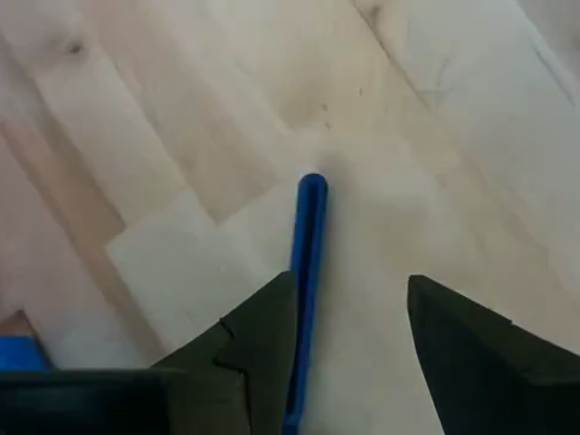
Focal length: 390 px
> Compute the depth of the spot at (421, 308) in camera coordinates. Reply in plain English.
The range from the camera to the spot at (421, 308) is 9.2 cm.
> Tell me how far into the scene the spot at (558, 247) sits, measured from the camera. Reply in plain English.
From the viewpoint of this photo, the spot at (558, 247) is 12.5 cm away.
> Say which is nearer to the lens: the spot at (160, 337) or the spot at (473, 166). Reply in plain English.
Depth-wise, of the spot at (160, 337) and the spot at (473, 166), the nearer is the spot at (473, 166).
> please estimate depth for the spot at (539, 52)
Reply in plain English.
The spot at (539, 52) lies at roughly 12.9 cm from the camera.
